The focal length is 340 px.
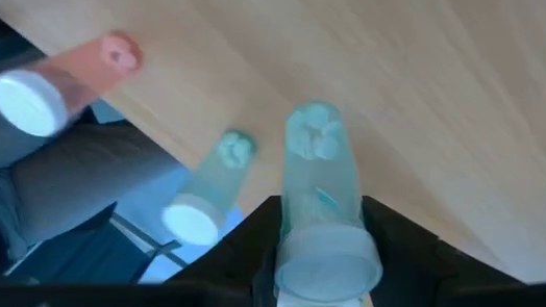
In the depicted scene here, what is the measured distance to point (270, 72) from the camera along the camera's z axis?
16.4 centimetres

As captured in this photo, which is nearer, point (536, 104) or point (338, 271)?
point (338, 271)

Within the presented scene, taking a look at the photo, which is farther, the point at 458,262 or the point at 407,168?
the point at 407,168

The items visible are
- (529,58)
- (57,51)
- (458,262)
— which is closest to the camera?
(458,262)

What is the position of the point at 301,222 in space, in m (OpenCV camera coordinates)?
(0.007, 0.017, 0.083)

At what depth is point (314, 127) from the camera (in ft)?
0.391

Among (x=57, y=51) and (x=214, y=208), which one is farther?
(x=57, y=51)

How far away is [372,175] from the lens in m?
0.185

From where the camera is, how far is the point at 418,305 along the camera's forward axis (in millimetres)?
66

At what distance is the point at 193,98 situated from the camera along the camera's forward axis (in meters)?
0.187

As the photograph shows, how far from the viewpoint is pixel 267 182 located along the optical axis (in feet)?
0.690

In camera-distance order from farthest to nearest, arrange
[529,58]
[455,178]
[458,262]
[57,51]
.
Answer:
[57,51]
[455,178]
[529,58]
[458,262]

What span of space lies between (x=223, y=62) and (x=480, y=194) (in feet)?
0.493

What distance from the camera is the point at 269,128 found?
18.5 cm

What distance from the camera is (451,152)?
0.533ft

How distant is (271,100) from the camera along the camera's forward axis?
17.4cm

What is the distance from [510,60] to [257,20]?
107 mm

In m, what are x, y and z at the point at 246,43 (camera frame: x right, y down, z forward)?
(-0.012, -0.052, 0.158)

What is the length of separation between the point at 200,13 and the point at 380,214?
0.404 feet

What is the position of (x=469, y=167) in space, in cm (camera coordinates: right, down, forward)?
(10.0, 0.7, 16.5)

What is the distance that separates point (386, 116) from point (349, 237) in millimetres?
99

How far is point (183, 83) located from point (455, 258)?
0.513 feet

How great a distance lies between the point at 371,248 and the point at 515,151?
120mm
